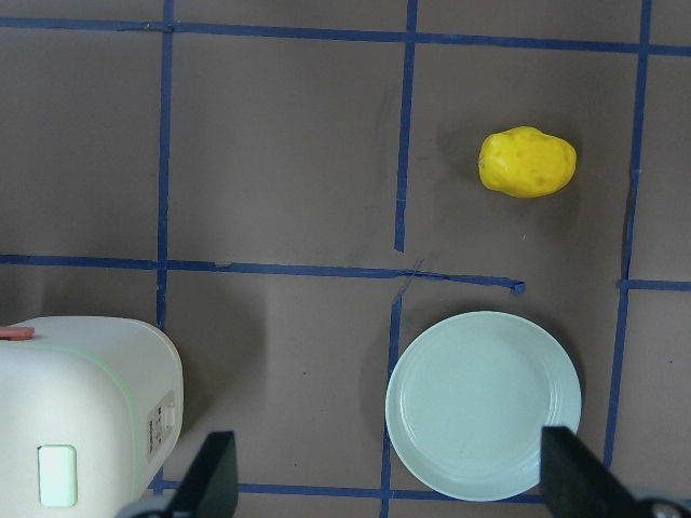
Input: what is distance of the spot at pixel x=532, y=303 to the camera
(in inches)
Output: About 20.6 inches
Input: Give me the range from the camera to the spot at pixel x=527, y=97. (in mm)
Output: About 505 millimeters
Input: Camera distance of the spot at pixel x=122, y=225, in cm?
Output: About 51.2 centimeters
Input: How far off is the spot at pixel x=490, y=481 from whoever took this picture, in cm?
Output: About 52.5 centimeters
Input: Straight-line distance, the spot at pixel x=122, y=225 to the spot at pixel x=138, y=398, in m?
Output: About 0.202 meters
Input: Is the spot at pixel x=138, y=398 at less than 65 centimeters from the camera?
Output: Yes
